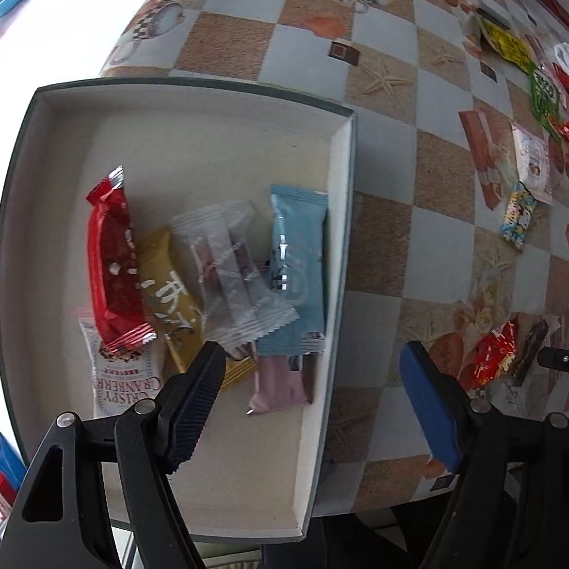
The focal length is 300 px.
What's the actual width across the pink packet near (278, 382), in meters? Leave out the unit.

0.028

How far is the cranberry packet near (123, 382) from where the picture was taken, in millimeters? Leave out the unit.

133

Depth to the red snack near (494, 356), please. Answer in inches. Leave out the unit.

8.1

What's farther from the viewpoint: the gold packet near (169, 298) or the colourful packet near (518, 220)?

colourful packet

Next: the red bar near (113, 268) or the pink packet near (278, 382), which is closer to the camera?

red bar

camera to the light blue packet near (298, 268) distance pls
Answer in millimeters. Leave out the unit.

163

